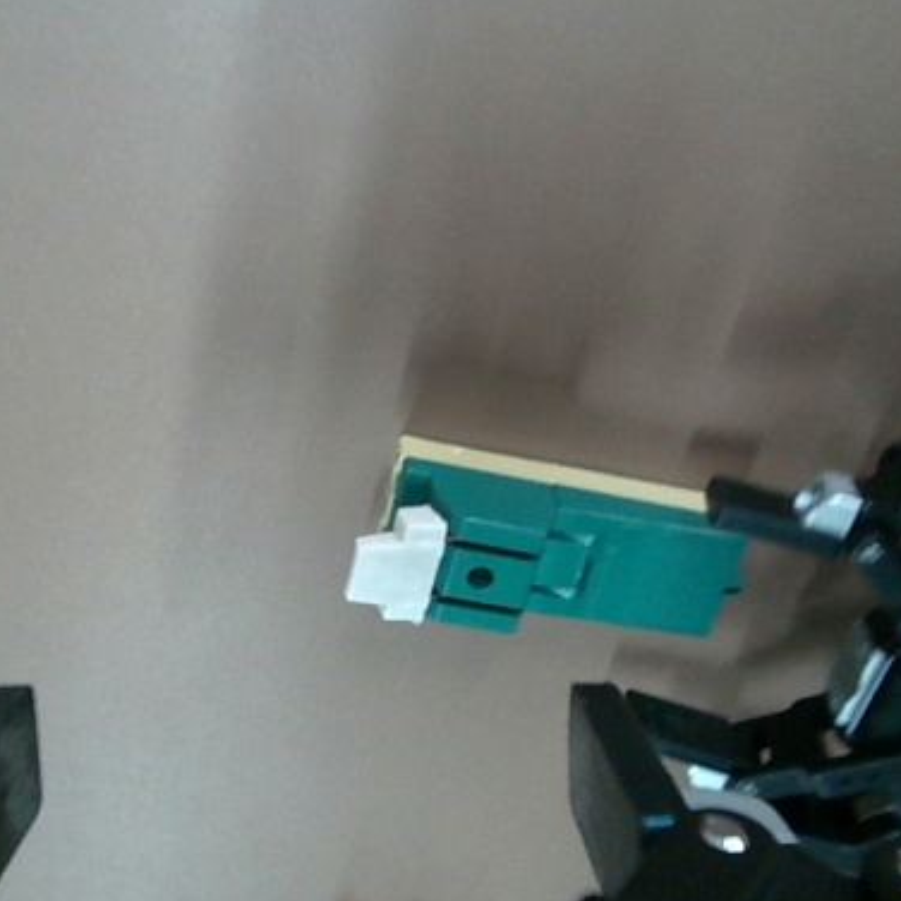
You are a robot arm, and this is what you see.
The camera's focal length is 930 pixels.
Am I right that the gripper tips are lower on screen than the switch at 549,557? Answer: Yes.
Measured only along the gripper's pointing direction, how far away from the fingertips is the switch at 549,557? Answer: Approx. 14cm.
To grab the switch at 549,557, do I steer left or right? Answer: Right.
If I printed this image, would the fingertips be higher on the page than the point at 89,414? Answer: No.
